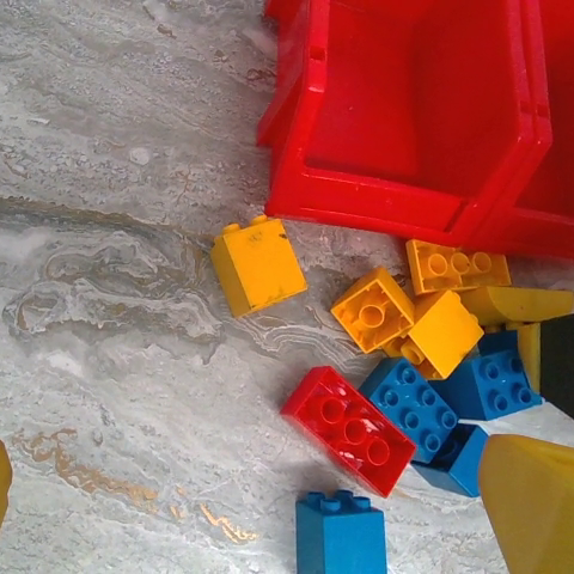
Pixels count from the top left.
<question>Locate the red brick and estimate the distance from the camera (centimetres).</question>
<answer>(348, 429), 24.0 centimetres</answer>
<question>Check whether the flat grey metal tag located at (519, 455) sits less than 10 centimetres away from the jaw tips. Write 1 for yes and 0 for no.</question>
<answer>Not visible</answer>
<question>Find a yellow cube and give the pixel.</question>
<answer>(257, 266)</answer>
